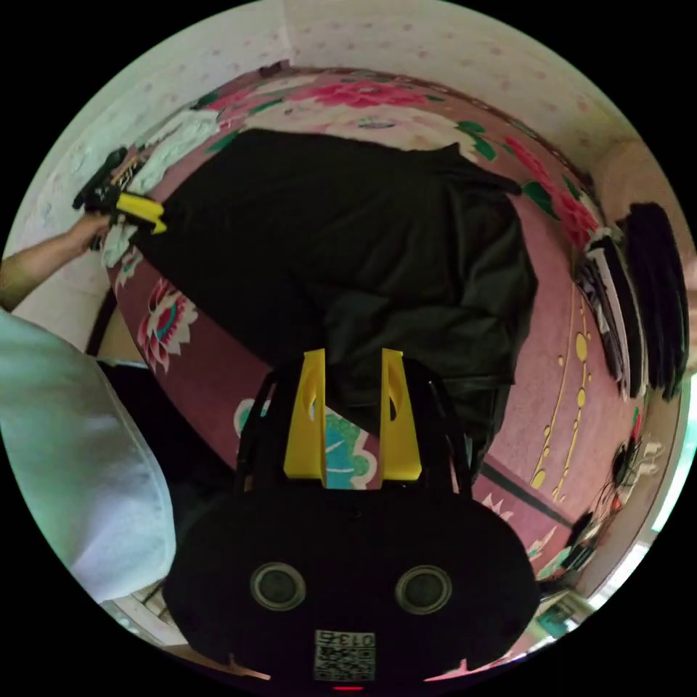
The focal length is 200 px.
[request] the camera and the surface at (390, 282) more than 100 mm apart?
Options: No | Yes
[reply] Yes
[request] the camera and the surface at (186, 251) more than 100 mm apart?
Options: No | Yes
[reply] Yes
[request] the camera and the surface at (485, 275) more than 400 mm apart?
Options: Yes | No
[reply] No
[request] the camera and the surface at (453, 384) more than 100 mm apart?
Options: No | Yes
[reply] Yes
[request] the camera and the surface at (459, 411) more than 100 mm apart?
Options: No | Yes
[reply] Yes
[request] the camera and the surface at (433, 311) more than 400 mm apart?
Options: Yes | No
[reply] No
